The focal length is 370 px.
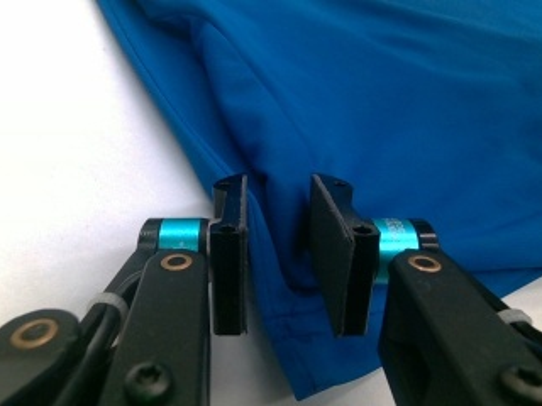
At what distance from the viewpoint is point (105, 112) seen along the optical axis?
5.05 inches

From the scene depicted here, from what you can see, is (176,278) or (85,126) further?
(85,126)

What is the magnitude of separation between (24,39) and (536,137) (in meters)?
0.238

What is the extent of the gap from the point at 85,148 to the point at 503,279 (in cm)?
17.4

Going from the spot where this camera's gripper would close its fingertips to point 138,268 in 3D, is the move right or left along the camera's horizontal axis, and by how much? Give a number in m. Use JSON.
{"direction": "left", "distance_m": 0.031}

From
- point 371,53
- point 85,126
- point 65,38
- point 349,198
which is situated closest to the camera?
point 349,198

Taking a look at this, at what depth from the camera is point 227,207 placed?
0.086 m

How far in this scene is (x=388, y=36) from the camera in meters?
0.191

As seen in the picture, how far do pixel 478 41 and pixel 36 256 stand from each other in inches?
9.30

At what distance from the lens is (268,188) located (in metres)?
0.118

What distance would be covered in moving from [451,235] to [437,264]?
0.284 feet

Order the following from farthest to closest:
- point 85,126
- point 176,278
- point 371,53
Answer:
point 371,53
point 85,126
point 176,278

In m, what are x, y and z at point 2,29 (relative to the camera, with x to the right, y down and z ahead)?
(-0.107, -0.069, 0.138)

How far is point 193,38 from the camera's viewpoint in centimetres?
14.6

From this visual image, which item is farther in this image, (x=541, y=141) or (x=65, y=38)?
(x=541, y=141)

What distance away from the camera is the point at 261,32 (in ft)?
0.539

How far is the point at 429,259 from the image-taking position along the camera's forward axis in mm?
77

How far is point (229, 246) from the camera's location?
0.077 meters

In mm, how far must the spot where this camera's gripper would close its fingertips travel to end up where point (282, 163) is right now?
18

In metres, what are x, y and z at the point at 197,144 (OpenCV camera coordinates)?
(-0.023, -0.018, 0.113)

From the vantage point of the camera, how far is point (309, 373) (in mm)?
100

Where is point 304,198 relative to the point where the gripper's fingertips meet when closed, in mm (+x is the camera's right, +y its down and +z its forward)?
(8, -3, 7)

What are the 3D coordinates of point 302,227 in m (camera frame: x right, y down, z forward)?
(0.010, 0.008, 0.117)

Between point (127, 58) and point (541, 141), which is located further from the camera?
point (541, 141)

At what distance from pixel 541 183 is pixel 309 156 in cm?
12.2

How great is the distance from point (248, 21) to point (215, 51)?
1.36 inches

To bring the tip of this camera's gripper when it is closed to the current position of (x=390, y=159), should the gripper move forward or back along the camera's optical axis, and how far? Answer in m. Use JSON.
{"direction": "forward", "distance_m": 0.045}
